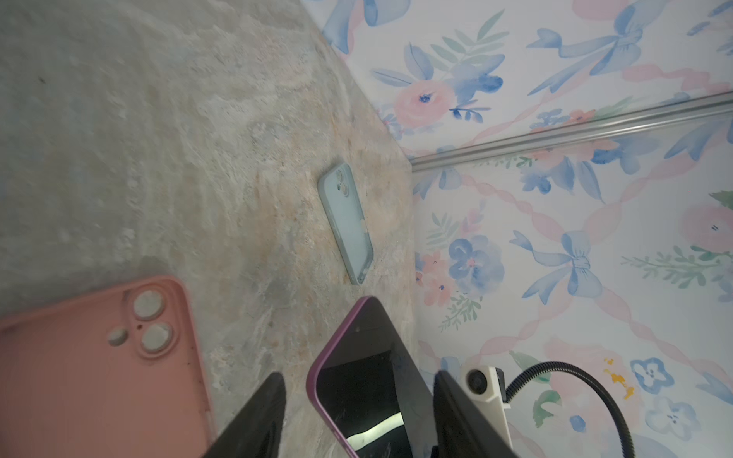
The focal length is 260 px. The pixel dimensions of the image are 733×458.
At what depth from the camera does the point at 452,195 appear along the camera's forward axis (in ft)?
2.451

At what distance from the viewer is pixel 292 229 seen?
25.4 centimetres

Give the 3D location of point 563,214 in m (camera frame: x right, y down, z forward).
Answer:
(0.469, -0.032, 0.633)

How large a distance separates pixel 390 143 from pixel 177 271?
48.1 cm

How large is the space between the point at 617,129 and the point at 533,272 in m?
0.345

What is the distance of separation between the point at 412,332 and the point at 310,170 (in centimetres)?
46.8

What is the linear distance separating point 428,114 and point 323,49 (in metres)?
0.304

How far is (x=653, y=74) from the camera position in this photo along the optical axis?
48.5 cm

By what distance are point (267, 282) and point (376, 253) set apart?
248 mm

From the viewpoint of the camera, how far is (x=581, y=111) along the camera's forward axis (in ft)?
1.906

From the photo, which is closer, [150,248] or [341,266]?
[150,248]

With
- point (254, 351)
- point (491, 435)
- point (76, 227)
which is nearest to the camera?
point (491, 435)

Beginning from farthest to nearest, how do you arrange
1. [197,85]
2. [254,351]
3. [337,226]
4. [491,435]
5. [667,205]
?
[667,205] > [337,226] > [254,351] > [197,85] > [491,435]

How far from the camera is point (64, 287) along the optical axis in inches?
4.38

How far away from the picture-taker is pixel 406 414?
0.174 meters

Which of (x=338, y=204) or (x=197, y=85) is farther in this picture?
(x=338, y=204)

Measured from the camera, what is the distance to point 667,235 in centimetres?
55.3

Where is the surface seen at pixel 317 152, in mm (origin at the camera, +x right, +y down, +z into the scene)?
(-58, -83, 307)

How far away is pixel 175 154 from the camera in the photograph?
0.523ft

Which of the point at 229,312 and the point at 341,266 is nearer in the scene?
the point at 229,312

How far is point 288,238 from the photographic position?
24.7 cm

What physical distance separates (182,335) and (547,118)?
0.744m

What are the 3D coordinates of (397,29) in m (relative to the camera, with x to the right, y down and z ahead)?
(0.043, -0.264, 0.377)
